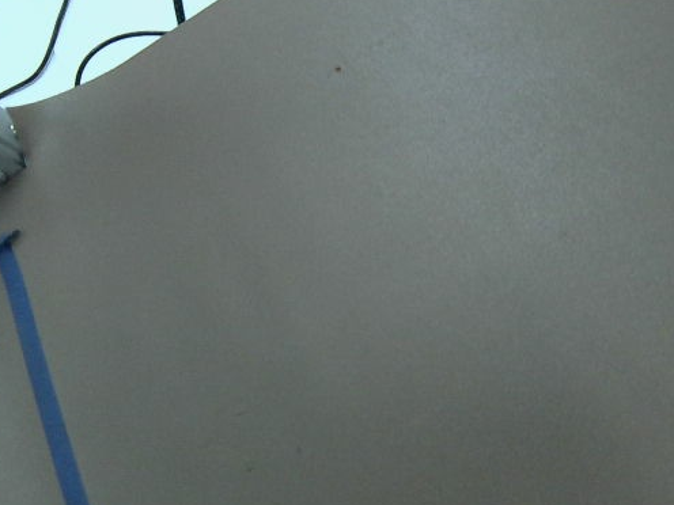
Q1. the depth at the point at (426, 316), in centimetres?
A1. Around 24.5 cm.

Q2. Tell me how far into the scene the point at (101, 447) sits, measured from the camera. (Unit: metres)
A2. Around 0.270 m.

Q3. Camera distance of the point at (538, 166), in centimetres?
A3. Around 25.0 cm.

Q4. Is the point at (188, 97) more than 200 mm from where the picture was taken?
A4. Yep.

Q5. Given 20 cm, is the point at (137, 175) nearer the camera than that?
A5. Nope.

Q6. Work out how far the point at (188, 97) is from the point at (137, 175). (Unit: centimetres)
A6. Around 4.7 cm.

